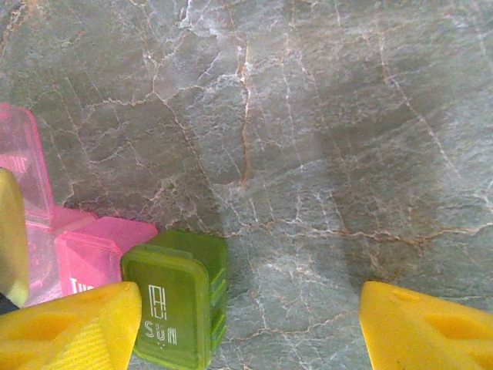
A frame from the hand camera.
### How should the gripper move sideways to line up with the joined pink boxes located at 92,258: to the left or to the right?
Left.

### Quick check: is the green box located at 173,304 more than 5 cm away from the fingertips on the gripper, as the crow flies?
No.

